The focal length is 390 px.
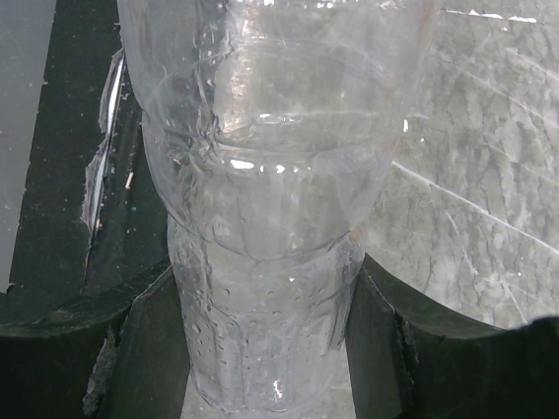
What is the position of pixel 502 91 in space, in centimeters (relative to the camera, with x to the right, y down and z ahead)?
(15.1, -8.0, 25.7)

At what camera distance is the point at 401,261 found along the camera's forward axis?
25.7cm

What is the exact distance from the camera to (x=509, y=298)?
252 mm

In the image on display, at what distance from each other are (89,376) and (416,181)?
0.235 meters

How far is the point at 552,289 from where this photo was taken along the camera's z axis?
25.1 cm

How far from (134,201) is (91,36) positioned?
12.0 cm

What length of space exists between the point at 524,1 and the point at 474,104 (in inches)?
3.16

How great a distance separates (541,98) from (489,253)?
112 millimetres

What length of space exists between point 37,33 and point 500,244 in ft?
1.149

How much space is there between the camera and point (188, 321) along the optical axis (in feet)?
0.392

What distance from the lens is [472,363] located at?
0.047m

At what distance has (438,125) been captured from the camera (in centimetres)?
25.9

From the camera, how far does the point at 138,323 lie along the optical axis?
8.3cm

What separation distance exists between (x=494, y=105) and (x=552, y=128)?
0.042 meters

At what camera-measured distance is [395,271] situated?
256mm

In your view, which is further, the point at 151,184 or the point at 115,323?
the point at 151,184

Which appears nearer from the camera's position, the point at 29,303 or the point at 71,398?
the point at 71,398

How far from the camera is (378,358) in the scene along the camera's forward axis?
0.283 ft

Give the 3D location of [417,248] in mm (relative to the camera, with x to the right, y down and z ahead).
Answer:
(92, 26, 256)

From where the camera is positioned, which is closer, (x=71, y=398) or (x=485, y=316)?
(x=71, y=398)

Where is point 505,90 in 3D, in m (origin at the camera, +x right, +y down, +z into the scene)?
(0.153, -0.081, 0.257)
